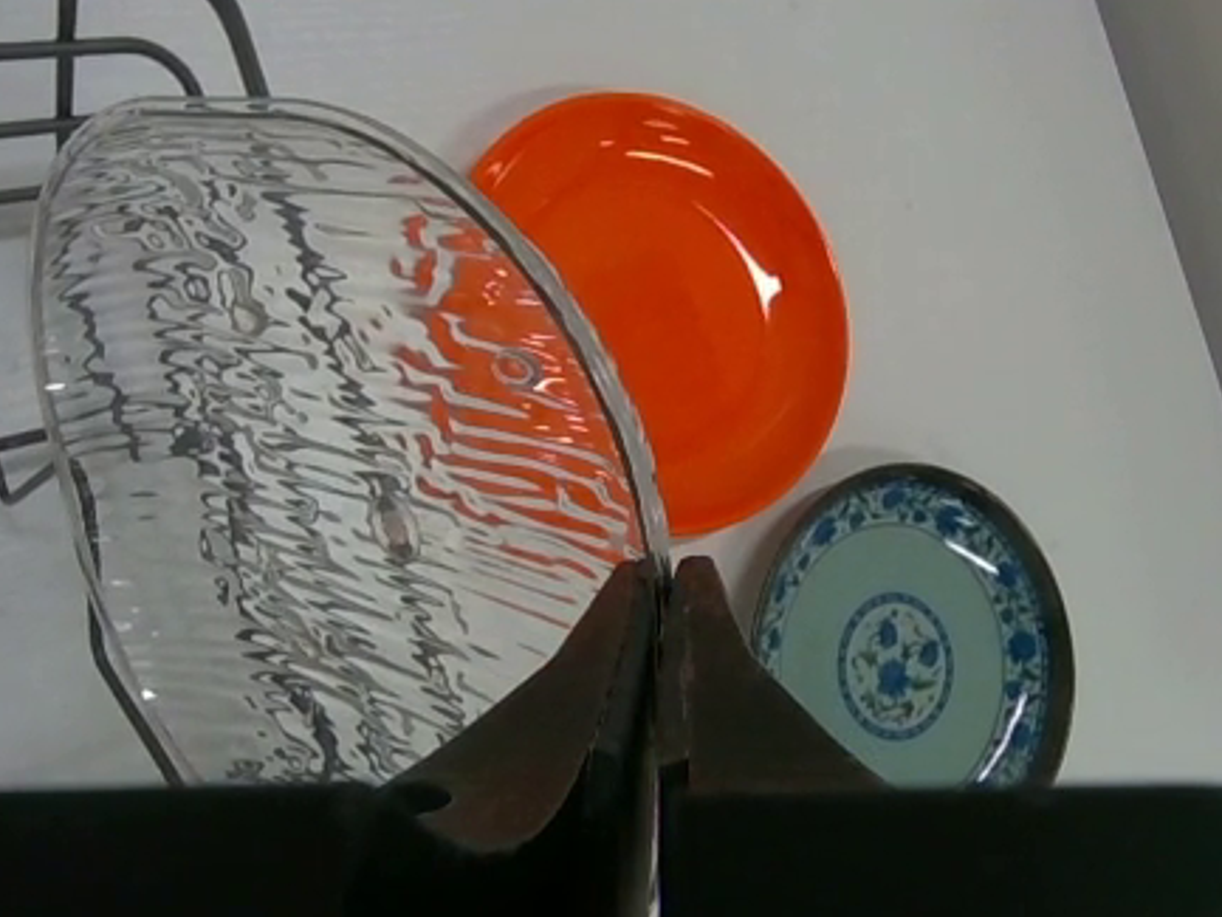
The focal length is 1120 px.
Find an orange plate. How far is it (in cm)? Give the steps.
Position in the image: (681, 235)
Edge pixels: (585, 96), (800, 474)
Size in the image = √((800 − 585)² + (474 − 96)²) = 435 px
Actual size ≈ 14.8 cm
Depth = focal length × actual size ÷ size in the image = 1120 × 14.8 ÷ 435 = 38.1 cm
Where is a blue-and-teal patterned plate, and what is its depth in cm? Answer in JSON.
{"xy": [912, 616], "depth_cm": 42.0}
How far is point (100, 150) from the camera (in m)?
0.17
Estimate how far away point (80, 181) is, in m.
0.17
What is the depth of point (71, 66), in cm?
25.5
